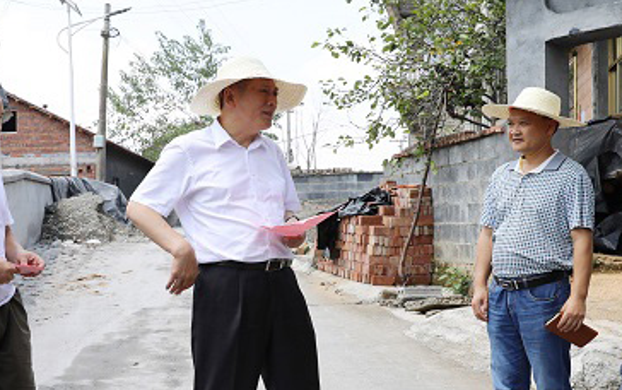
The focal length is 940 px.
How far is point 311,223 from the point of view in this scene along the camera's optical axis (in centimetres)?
377

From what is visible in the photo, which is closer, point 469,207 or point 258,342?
point 258,342

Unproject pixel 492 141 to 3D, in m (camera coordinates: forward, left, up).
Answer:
(10.61, -2.03, 0.59)

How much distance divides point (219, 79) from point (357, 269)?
9.18 metres

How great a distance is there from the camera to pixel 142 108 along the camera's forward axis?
177ft

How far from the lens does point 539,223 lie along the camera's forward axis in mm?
4109

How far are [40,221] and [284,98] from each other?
15.5 meters

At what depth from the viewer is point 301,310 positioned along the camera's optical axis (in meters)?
3.96

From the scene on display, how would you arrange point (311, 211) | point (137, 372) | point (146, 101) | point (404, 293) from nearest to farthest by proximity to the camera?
point (137, 372) < point (404, 293) < point (311, 211) < point (146, 101)

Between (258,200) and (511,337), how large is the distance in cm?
134

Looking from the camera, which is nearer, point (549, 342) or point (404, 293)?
point (549, 342)

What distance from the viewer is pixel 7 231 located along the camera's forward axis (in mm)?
4069

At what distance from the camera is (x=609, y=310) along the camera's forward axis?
8458 millimetres

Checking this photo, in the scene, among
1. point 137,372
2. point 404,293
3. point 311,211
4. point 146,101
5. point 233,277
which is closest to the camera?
point 233,277

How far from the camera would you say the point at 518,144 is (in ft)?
14.1

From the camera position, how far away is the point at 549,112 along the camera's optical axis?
411 cm

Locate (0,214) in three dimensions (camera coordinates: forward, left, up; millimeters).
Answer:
(3929, 1299, -84)

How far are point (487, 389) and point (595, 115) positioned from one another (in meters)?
11.7

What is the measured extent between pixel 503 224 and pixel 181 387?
3169 mm

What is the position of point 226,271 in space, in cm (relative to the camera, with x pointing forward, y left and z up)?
(380, 34, -31)

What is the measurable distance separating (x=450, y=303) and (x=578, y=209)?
6.16 metres

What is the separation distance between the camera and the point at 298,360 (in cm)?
391

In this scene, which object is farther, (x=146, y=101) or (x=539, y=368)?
(x=146, y=101)
